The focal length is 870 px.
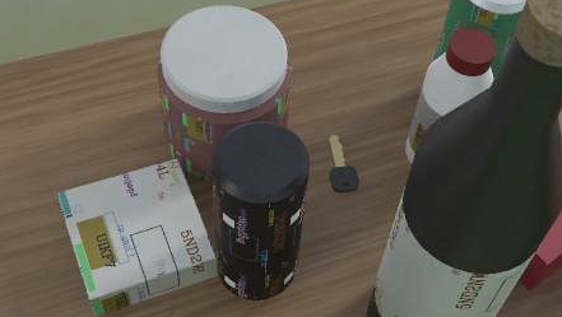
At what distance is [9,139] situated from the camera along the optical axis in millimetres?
632

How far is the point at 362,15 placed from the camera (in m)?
0.711

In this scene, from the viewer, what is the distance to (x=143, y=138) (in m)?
0.637

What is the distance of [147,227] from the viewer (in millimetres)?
566

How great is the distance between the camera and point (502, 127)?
14.19 inches

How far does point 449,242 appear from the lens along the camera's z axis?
1.335 ft

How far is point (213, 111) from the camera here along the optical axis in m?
0.548

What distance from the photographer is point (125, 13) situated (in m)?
0.928
